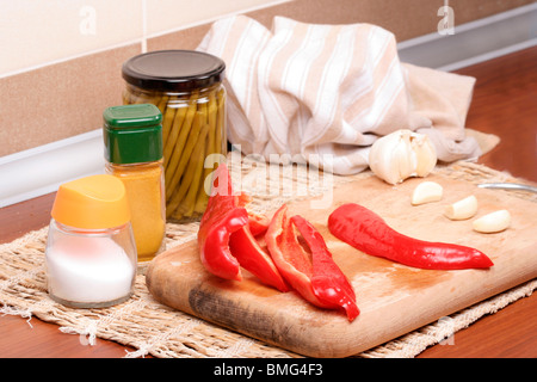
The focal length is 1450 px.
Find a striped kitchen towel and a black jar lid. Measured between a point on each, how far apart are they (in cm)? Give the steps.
Striped kitchen towel: pixel (331, 92), depth ≈ 126.7 cm
Black jar lid: pixel (173, 71), depth ≈ 116.4 cm
Gap across the image ≈ 13.1 cm
Depth gap = 126.7 - 116.4 = 10.3 cm
Total distance = sqrt(gap across the image^2 + depth gap^2) = sqrt(13.1^2 + 10.3^2) = 16.7 cm
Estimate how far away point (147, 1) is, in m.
1.297
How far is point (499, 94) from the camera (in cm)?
148.2
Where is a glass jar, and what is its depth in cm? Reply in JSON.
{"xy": [183, 121], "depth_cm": 115.8}
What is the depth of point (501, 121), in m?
1.407
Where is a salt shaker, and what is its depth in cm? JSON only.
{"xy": [91, 244], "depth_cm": 101.2}
